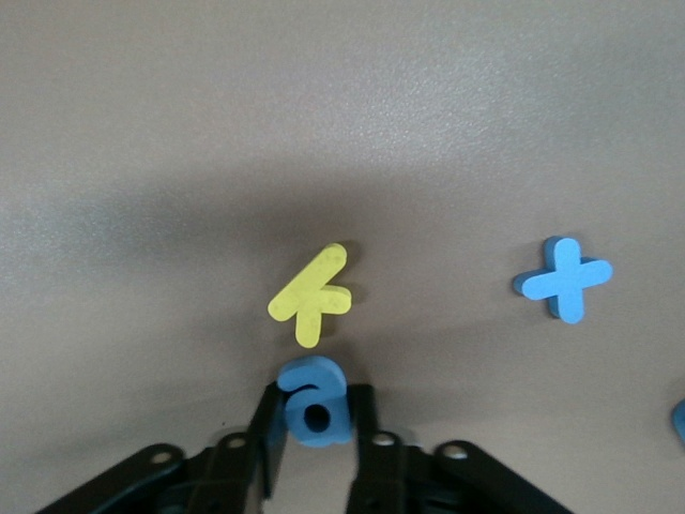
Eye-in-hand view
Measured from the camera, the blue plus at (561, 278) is 13.7 cm away.
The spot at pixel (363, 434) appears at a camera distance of 12.3 cm.
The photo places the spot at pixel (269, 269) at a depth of 14.5 cm.
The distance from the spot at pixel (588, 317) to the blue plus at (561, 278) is 2.3 cm.
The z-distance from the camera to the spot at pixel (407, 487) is 10.4 cm.
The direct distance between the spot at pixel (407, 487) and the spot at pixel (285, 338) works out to 6.6 cm.
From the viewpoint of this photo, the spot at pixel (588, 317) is 14.7 cm away.
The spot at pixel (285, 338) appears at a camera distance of 15.0 cm.
